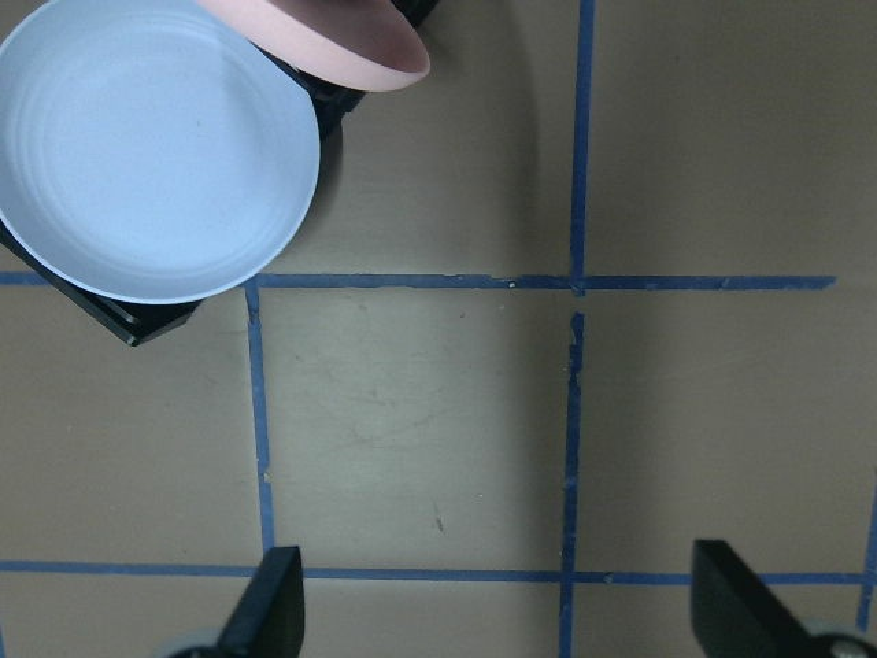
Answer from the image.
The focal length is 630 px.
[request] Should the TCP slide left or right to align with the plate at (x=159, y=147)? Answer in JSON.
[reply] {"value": "left"}
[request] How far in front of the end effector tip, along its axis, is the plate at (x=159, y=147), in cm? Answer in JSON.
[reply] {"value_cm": 28}
